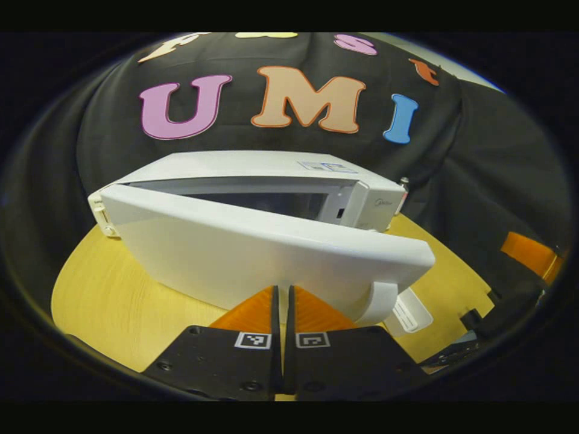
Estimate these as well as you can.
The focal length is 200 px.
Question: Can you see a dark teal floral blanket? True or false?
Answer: False

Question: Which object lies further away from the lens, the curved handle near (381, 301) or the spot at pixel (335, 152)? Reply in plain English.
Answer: As for the curved handle near (381, 301) and the spot at pixel (335, 152), the farther away is the spot at pixel (335, 152).

